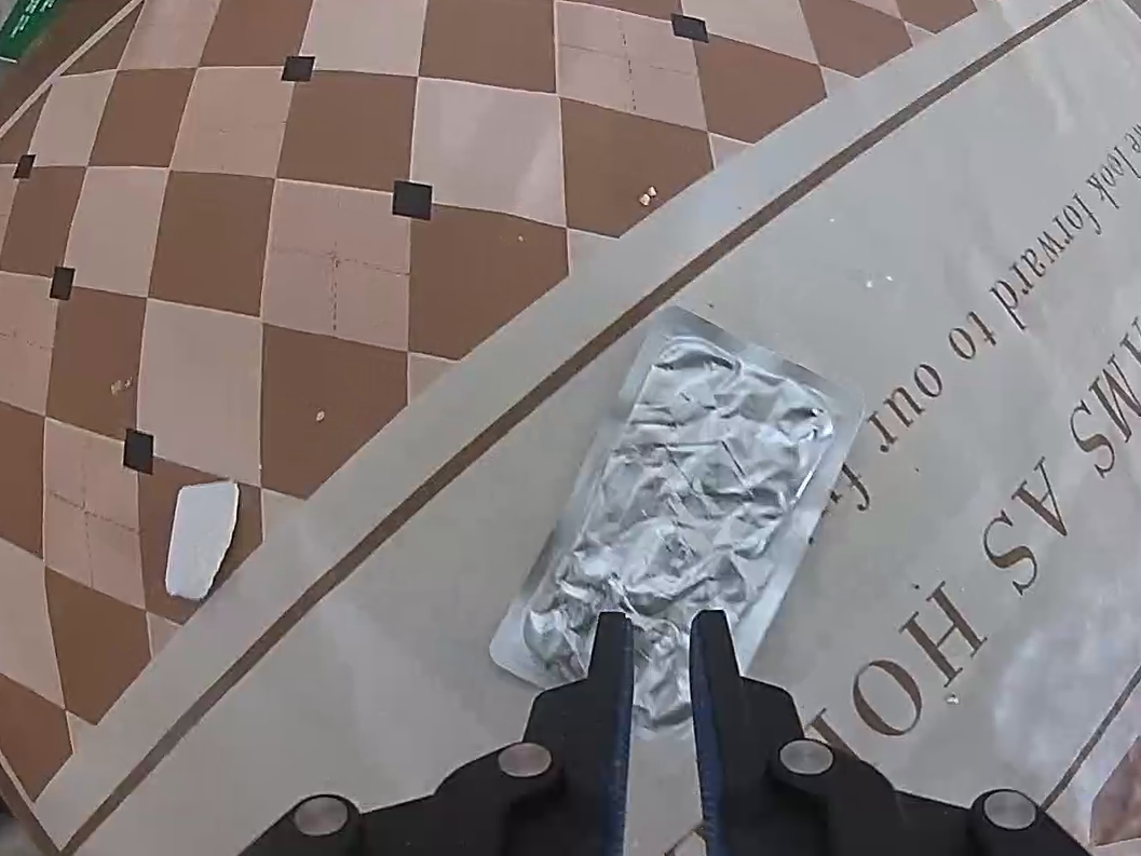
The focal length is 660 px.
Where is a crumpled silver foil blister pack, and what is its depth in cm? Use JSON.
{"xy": [688, 497], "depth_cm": 21.5}
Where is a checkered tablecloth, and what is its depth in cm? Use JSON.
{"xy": [456, 81], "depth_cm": 22.2}
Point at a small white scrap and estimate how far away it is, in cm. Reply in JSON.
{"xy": [202, 540], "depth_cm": 19.0}
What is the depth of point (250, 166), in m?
0.207
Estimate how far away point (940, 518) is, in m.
0.226
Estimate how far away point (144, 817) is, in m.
0.169
